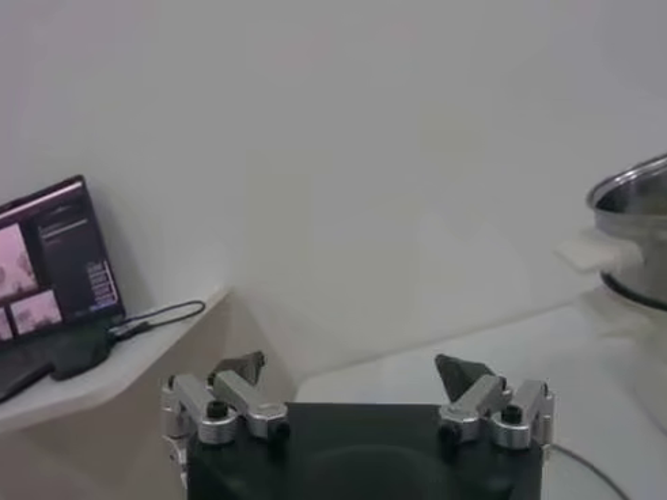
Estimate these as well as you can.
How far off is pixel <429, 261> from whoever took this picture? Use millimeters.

731 millimeters.

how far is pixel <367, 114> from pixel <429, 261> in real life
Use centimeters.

25.4 centimeters.

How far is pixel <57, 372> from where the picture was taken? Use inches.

20.7 inches.

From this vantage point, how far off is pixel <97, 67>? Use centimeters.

72.9 centimeters.

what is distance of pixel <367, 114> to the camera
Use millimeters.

694 millimeters.

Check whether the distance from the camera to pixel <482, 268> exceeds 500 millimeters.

Yes.

